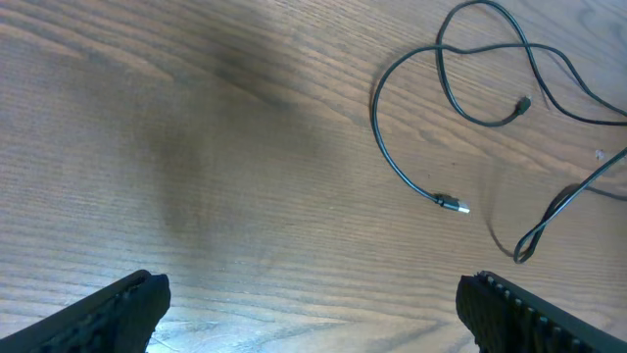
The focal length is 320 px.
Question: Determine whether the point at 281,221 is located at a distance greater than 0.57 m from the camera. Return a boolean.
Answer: False

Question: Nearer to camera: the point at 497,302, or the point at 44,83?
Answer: point at 497,302

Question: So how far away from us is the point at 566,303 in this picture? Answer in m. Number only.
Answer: 0.385

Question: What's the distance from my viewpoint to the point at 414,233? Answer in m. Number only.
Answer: 0.318

